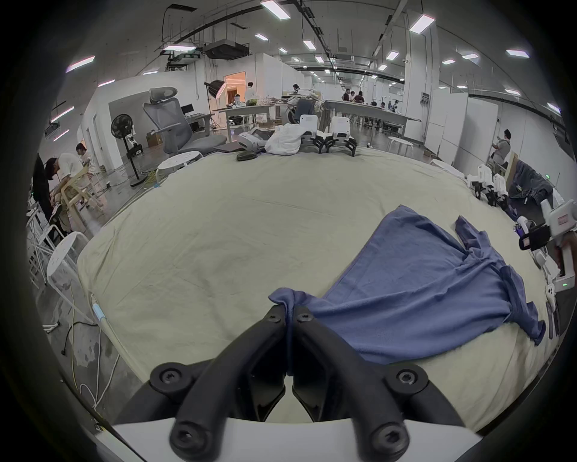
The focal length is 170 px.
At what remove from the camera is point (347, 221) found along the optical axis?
338mm

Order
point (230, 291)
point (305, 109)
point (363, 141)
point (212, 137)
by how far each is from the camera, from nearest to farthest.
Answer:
point (230, 291) → point (212, 137) → point (305, 109) → point (363, 141)

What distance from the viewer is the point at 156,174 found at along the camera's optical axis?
0.84 meters

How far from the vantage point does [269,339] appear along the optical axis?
0.237 ft

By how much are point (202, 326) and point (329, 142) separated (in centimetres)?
84.4

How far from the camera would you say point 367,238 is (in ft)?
0.98

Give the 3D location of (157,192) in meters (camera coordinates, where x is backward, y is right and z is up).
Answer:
(-0.477, -0.467, 0.136)

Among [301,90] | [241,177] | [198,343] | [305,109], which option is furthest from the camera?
[301,90]

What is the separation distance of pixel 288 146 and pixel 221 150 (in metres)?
0.40

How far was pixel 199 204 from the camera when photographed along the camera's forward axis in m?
0.40

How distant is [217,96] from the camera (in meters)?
4.65

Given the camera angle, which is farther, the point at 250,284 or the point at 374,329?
the point at 250,284

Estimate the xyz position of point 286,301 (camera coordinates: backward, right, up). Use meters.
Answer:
(-0.114, -0.002, -0.050)

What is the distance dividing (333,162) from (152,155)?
523.8 centimetres

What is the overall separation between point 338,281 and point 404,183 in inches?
19.82

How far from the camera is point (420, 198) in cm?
42.4

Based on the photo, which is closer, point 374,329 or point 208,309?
point 374,329

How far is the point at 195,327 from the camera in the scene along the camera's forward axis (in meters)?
0.18

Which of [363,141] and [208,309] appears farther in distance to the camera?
[363,141]

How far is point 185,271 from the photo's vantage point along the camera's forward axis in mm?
242

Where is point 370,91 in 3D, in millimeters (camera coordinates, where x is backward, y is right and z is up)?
(-4508, 3059, 5259)

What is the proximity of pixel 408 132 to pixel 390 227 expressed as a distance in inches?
239.44

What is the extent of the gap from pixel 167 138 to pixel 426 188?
5.735ft
